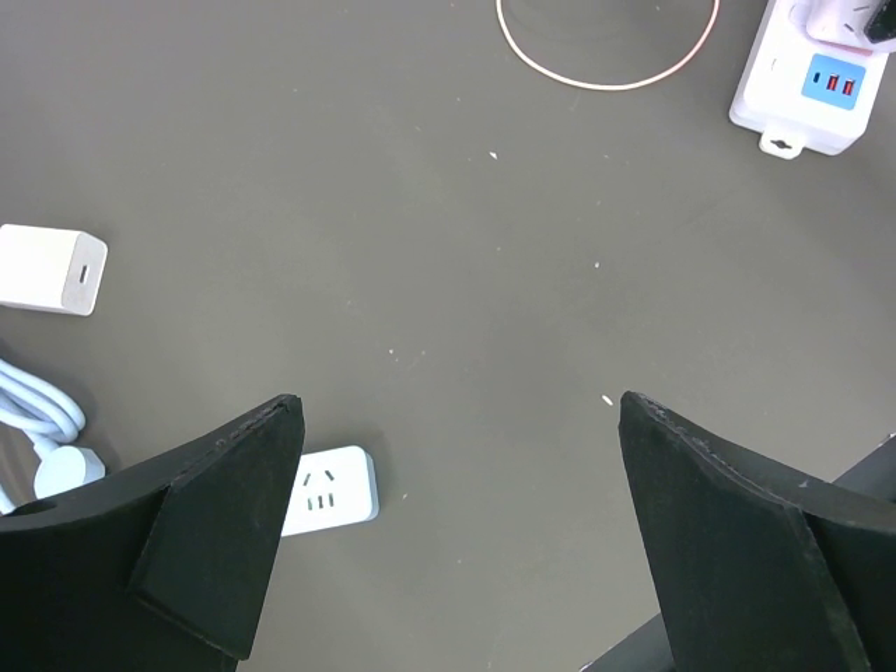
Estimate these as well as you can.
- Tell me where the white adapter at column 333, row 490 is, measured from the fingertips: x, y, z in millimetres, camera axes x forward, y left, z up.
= 169, 72, -70
